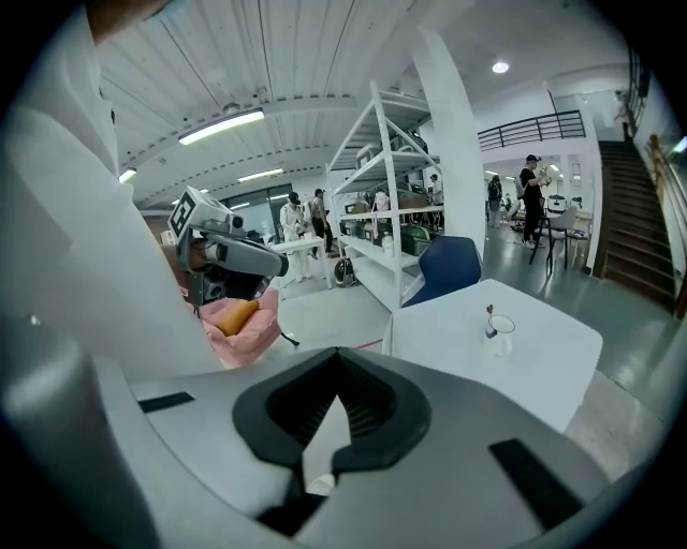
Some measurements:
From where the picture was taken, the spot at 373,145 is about 4.3 ft away.
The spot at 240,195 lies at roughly 14.5 ft from the camera.
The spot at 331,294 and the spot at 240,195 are 15.2 ft apart.
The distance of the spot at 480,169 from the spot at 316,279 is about 8.9 ft.
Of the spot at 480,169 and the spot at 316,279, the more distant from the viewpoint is the spot at 316,279.
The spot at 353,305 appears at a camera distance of 6.6 ft.
